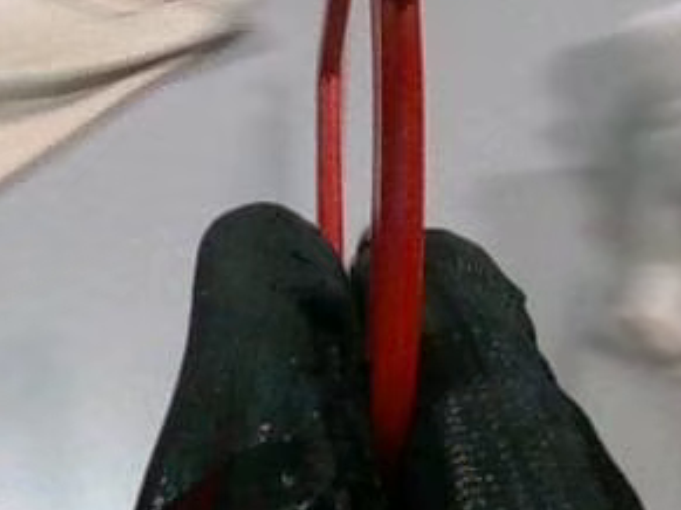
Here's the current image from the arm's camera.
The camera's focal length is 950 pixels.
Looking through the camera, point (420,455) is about 6.6 cm away.
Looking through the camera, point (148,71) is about 39.3 cm away.
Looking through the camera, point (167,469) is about 6.3 cm away.
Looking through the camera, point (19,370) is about 26.2 cm away.
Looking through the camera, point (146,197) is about 32.6 cm away.
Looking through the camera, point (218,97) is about 37.8 cm away.
